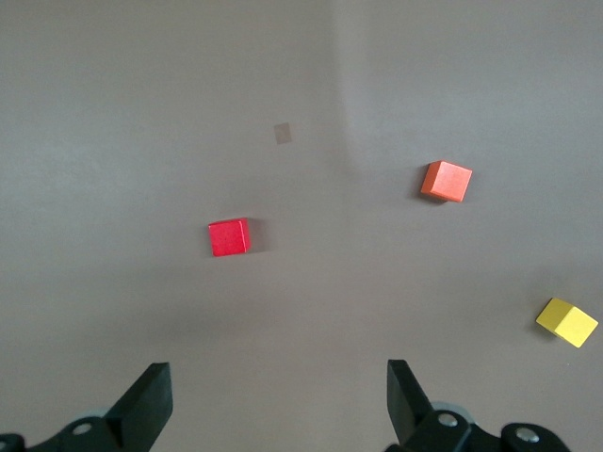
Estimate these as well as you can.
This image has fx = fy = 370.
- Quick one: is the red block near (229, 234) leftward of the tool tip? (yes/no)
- Yes
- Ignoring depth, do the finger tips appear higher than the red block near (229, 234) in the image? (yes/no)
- No
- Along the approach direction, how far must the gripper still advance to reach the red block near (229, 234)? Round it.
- Roughly 37 centimetres
